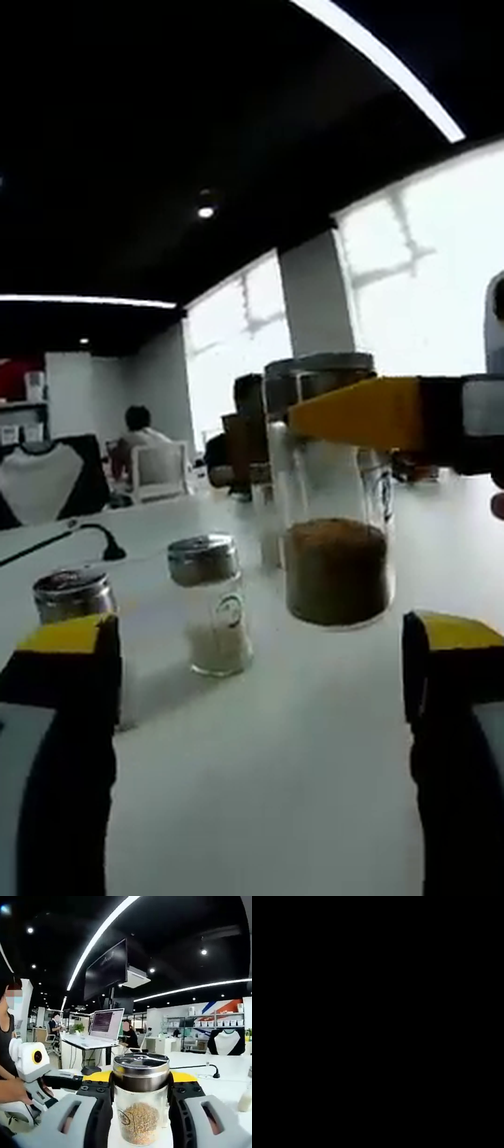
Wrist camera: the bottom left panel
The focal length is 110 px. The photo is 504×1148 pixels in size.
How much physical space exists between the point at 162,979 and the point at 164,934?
2.093 metres

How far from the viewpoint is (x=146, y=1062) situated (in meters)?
0.091

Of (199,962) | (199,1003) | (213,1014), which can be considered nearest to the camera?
(199,962)

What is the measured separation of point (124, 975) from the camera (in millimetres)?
603

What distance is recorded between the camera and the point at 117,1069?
0.089 m

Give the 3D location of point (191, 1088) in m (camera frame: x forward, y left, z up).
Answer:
(0.060, -0.046, -0.050)

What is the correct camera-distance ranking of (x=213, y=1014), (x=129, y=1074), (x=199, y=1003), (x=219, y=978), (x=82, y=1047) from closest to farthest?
(x=129, y=1074), (x=82, y=1047), (x=219, y=978), (x=213, y=1014), (x=199, y=1003)

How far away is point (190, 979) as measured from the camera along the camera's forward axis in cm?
331.1

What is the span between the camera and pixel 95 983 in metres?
0.859

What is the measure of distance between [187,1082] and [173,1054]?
0.987 metres

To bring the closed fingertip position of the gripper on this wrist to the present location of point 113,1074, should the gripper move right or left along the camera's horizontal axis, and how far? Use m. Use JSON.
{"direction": "left", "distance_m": 0.041}

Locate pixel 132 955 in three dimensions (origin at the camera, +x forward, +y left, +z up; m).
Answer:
(2.673, -0.111, 1.851)

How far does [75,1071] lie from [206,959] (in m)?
3.508

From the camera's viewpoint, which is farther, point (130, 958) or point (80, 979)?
point (80, 979)

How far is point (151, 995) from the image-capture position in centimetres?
468.9

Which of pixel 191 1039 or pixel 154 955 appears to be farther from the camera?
pixel 191 1039

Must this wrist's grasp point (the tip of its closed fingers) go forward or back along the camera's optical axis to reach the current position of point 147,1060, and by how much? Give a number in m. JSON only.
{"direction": "back", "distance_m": 0.029}

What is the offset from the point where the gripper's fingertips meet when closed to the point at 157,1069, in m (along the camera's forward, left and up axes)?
(-0.044, 0.005, 0.018)

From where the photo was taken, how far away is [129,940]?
7.035 feet

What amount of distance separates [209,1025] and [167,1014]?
2237 millimetres

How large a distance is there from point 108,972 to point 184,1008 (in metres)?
5.272

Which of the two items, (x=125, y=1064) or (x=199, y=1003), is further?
(x=199, y=1003)

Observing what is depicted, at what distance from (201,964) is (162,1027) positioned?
371.1cm

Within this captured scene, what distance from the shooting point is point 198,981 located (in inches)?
130.98

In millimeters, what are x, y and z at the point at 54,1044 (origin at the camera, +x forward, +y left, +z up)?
(3189, 2471, -762)

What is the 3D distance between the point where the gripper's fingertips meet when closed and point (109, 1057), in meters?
0.784

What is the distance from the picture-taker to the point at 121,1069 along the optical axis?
8.5 cm
